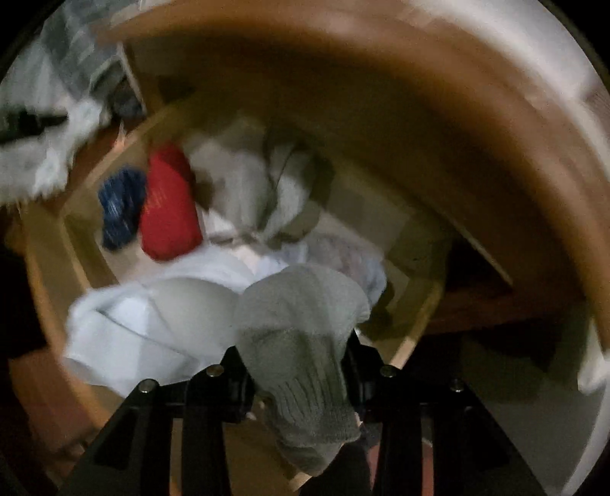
(1) Along the viewing direction, how far away is the red garment? Say it as you would aloud. If it isn't there, say "not visible".
Solution: twenty centimetres
(2) What depth does the camera see the spot at pixel <350, 187> at? Say it as you would aloud.
Solution: twenty-five centimetres
(3) Guess how far the spot at pixel <331, 84> is from the lens. Say it as you would aloud.
Solution: seven centimetres
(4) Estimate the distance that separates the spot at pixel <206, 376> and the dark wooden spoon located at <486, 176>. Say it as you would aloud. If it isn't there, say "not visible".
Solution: not visible
